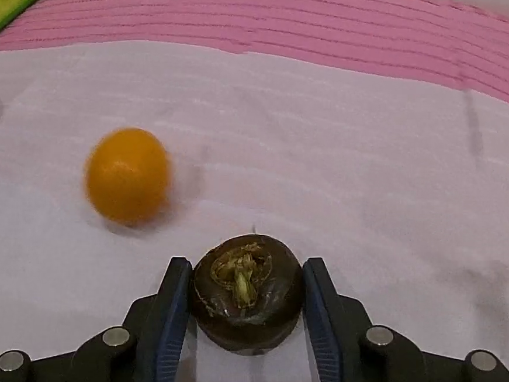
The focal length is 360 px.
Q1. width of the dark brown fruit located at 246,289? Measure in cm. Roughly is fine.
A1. ~4cm

